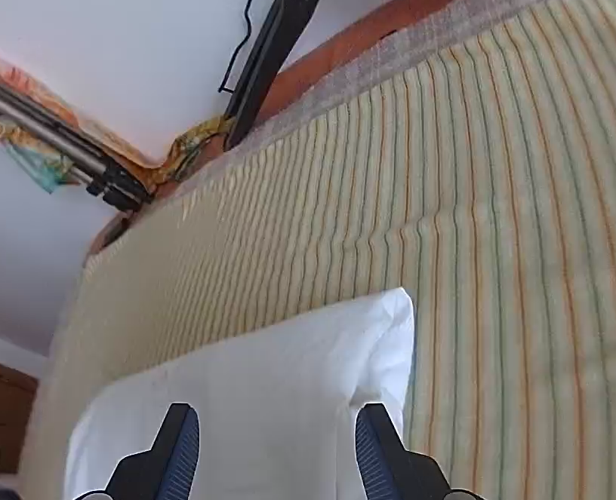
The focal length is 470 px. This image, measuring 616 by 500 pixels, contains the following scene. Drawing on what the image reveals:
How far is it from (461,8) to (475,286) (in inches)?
8.01

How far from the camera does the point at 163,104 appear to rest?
0.49 metres

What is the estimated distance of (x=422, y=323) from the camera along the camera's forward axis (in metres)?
0.19

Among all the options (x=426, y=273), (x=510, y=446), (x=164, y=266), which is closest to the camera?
(x=510, y=446)

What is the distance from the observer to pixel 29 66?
43.6cm

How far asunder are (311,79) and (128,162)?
0.26m

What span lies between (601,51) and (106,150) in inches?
19.71

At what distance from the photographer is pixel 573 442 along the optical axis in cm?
12.6

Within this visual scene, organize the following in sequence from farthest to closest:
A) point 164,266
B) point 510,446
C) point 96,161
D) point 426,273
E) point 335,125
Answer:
1. point 96,161
2. point 164,266
3. point 335,125
4. point 426,273
5. point 510,446

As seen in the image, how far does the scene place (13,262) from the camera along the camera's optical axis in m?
0.89

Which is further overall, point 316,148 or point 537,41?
point 316,148

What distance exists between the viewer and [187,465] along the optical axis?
0.10 meters

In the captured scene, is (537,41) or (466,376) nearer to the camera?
(466,376)

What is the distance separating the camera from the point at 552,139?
18.4 centimetres

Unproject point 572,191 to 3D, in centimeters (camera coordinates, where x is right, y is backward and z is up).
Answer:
(10.8, -16.8, 2.6)

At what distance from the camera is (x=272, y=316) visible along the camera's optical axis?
266mm

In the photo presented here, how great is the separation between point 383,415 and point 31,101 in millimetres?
521

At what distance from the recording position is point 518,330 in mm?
160

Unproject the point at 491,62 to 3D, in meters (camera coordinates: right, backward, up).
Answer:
(0.102, -0.231, 0.106)

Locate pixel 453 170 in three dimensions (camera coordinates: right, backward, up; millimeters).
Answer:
(71, -220, 40)

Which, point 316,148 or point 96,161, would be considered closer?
point 316,148

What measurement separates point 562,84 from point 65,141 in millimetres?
500

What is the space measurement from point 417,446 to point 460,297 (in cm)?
6.3
